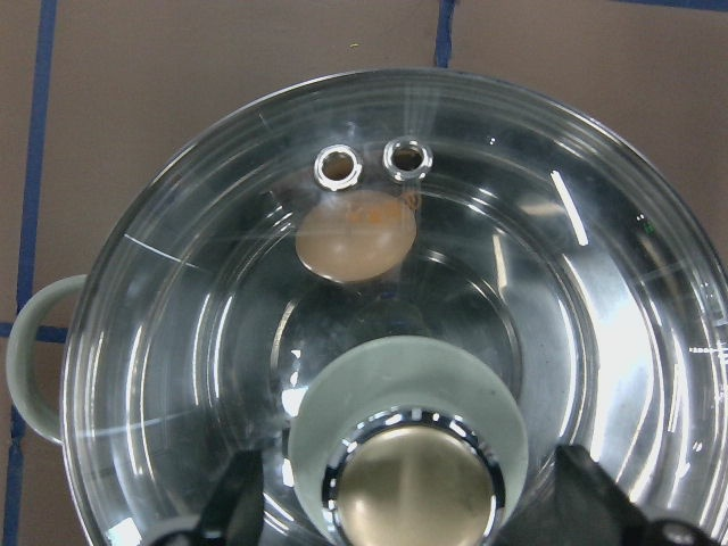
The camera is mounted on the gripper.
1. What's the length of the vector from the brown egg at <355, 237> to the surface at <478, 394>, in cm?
11.3cm
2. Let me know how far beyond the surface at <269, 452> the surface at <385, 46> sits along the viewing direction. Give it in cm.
6.0cm
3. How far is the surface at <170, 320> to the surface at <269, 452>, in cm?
8.9cm
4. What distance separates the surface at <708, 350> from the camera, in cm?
19.1cm
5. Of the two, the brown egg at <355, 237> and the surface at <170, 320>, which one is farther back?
the brown egg at <355, 237>
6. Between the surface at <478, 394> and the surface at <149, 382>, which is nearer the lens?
the surface at <478, 394>
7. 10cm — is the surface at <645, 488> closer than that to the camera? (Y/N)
N
